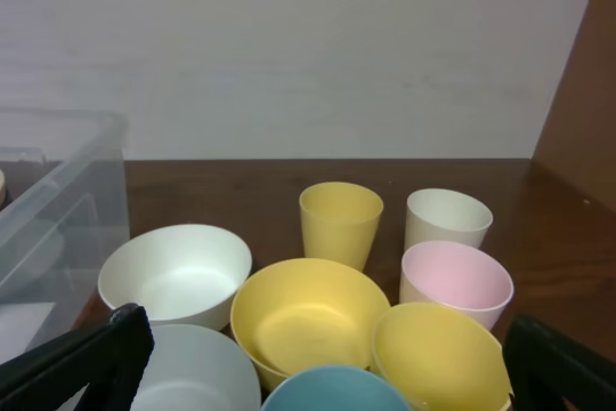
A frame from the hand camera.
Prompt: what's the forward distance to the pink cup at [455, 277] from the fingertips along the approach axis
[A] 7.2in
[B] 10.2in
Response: A

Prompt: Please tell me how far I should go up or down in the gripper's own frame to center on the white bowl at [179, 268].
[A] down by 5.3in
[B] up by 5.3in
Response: A

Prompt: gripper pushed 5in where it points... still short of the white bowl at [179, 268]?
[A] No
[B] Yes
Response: B

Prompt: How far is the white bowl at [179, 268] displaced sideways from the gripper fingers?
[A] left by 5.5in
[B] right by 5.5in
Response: A

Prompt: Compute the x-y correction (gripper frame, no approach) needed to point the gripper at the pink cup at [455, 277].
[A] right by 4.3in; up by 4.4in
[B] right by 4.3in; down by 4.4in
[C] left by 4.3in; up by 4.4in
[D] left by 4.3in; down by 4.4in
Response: B

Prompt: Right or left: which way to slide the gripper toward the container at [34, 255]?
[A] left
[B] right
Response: A

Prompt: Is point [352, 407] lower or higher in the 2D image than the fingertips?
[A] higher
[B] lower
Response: B

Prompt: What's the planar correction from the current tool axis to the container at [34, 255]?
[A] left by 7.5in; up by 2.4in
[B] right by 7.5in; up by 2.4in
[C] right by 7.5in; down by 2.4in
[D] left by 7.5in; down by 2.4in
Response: D

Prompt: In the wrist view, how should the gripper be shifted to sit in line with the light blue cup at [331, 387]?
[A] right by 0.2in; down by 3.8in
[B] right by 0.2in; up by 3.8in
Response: A

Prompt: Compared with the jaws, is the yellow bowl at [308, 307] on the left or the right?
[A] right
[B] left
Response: B

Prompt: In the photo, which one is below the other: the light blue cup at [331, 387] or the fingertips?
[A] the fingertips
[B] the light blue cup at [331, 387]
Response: B

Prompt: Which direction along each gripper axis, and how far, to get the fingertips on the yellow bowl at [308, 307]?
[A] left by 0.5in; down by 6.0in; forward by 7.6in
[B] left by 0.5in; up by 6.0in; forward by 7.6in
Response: A

